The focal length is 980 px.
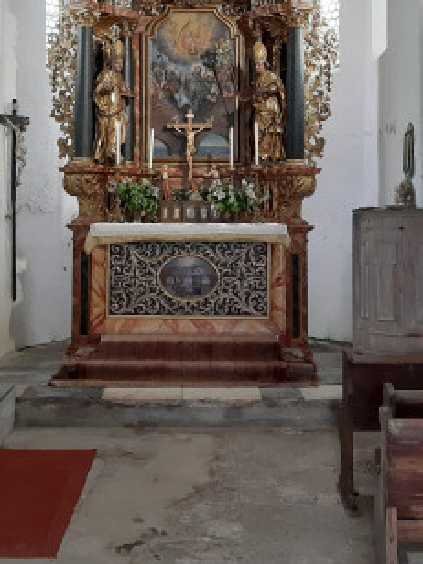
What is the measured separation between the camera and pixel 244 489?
20.3 ft

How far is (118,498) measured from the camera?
5.97 meters

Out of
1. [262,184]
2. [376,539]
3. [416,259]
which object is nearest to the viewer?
[376,539]

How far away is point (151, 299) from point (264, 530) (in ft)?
14.0

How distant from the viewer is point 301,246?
9.61m

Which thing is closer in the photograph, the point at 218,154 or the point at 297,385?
the point at 297,385

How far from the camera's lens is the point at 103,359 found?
30.1 feet

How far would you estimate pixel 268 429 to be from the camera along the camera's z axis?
773cm

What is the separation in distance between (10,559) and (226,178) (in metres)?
6.17

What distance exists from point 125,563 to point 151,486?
1.30 metres

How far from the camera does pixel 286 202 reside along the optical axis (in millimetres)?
10438

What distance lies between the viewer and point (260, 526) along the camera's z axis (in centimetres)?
550

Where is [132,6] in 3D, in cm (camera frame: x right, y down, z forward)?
(-86, -299, 1038)

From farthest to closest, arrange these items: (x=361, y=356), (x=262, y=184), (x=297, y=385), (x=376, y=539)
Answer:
(x=262, y=184), (x=297, y=385), (x=361, y=356), (x=376, y=539)

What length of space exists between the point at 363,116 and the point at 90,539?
7.47 m

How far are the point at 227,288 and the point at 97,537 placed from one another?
4428mm

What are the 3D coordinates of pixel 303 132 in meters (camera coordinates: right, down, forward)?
(0.97, -1.58, 10.30)

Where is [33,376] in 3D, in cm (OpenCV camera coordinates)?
(-165, 86, 930)

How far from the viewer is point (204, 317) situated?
943 centimetres

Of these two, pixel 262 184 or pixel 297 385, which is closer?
pixel 297 385

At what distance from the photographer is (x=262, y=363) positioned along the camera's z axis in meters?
9.16

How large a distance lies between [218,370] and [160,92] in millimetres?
3269
